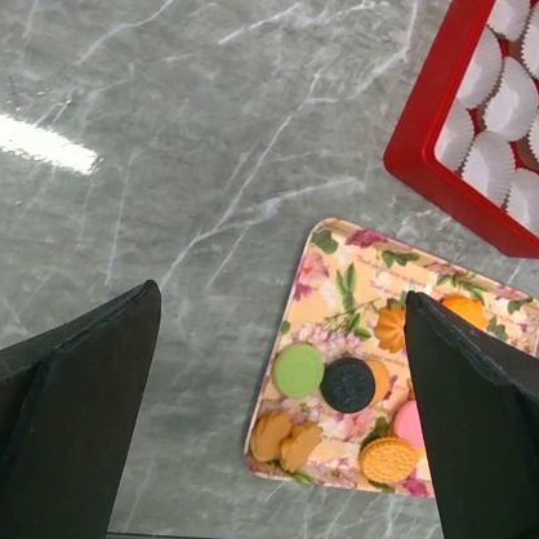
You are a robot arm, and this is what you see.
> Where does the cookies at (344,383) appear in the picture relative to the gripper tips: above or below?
below
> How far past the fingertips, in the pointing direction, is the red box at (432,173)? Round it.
roughly 23 centimeters
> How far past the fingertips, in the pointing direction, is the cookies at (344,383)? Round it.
roughly 9 centimeters
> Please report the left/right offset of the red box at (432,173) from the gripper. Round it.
11 centimeters to the right
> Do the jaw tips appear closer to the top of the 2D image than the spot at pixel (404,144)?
no
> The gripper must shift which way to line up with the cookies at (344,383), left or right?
right
